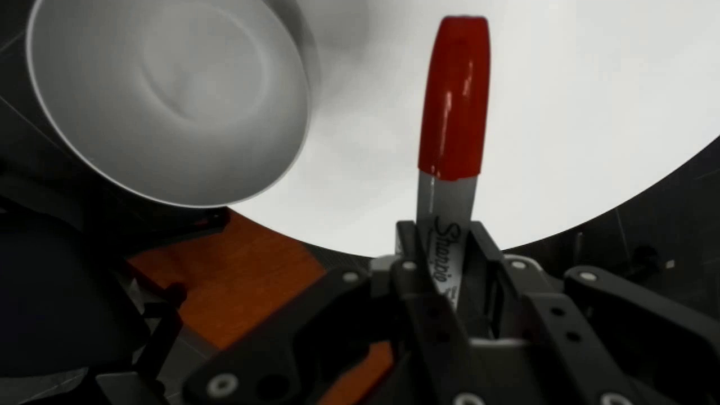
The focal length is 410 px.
**Question:** Please report the distance between the lens and the white bowl @ column 169, row 123. Answer in cm. Round it. Reply in plain English.
**Answer:** The white bowl @ column 169, row 123 is at a depth of 34 centimetres.

**Question:** Find a red marker and give the pixel.
**Answer:** column 450, row 163

**Question:** Need depth of the red cap from the camera. Answer in cm. Round it. Reply in plain English.
**Answer:** Looking through the camera, the red cap is about 14 centimetres away.

